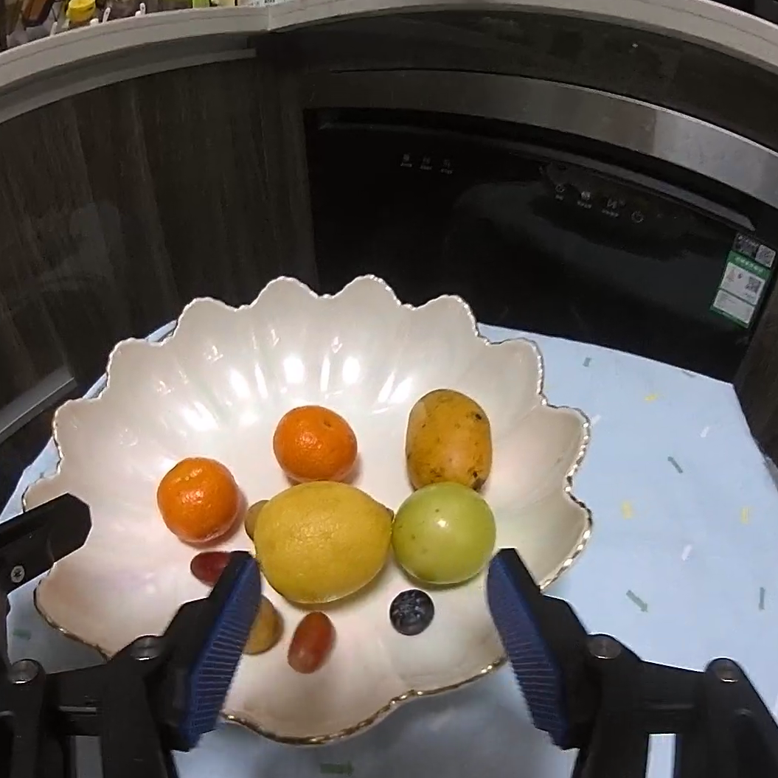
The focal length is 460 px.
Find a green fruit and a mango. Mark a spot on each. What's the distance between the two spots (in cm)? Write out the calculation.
Green fruit: at (445, 532), depth ≈ 19.1 cm
Mango: at (448, 439), depth ≈ 23.2 cm
Gap across the image ≈ 4.0 cm
Depth gap = 23.2 - 19.1 = 4.1 cm
Total distance = √(gap across the image² + depth gap²) = √(4.0² + 4.1²) = 5.7 cm
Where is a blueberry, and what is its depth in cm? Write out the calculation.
Location: (413, 610)
Edges: (390, 619), (434, 605)
Size in the image = √((434 - 390)² + (619 - 605)²) = 46 px
Actual size ≈ 2.0 cm
Distance = focal length · actual size / size in the image = 460 · 2.0 / 46 = 20.0 cm
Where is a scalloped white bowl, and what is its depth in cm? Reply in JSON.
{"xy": [308, 344], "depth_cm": 30.4}
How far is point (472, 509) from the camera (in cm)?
19.4
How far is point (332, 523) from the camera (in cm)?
18.2
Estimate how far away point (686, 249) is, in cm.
32.2
